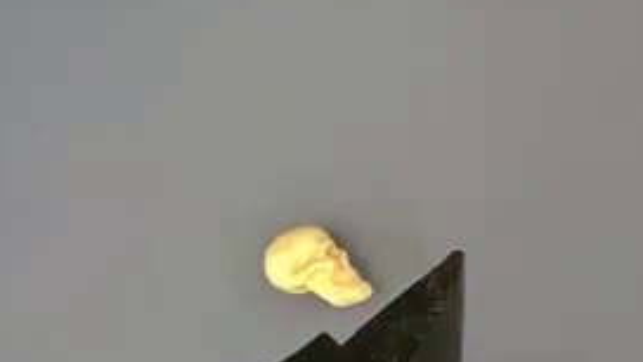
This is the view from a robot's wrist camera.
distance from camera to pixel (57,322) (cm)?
Maybe 27.8 cm.
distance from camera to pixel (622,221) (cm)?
Maybe 23.0 cm.
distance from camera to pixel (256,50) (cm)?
Maybe 26.9 cm.
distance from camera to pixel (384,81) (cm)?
Maybe 25.5 cm.
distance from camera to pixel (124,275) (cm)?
Maybe 27.4 cm.
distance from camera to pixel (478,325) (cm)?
Maybe 24.0 cm.
